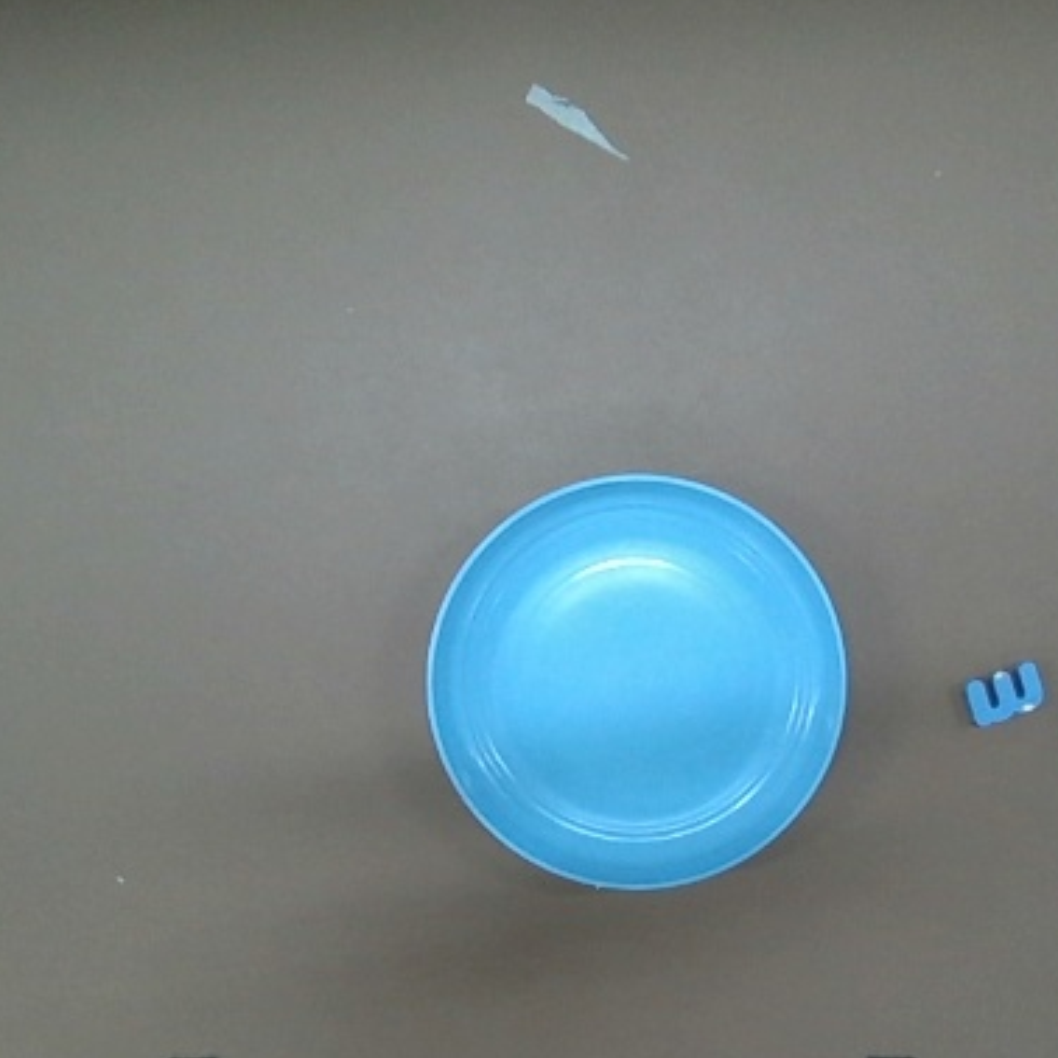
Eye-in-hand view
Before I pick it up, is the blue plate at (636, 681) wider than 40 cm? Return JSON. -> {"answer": false}
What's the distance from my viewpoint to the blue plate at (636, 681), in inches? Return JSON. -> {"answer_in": 20.8}
